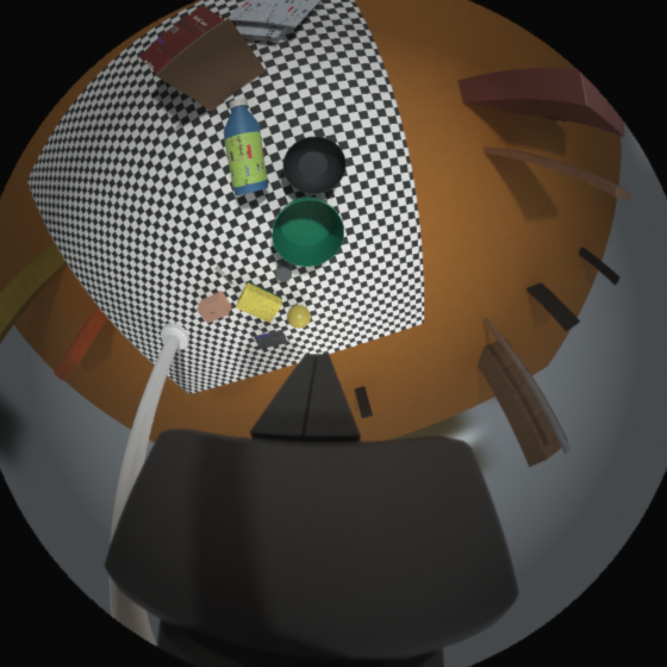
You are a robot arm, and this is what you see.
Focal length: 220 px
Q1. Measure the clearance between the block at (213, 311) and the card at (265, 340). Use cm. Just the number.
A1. 11.5

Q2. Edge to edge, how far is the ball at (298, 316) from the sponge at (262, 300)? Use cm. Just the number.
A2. 2.4

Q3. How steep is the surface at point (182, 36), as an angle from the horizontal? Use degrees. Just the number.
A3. 0

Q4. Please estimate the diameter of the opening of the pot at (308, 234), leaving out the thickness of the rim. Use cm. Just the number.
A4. 12.0

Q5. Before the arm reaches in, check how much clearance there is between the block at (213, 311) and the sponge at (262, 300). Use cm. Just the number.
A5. 2.5

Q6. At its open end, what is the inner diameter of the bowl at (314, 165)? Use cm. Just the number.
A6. 10.2

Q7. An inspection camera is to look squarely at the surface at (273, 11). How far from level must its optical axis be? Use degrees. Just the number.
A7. 77

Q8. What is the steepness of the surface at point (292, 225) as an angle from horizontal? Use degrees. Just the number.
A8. 0

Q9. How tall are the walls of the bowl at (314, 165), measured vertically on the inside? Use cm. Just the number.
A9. 4.0

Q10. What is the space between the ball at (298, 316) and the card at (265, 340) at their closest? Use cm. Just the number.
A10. 5.6

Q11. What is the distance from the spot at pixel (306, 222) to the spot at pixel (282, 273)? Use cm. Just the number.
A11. 11.5

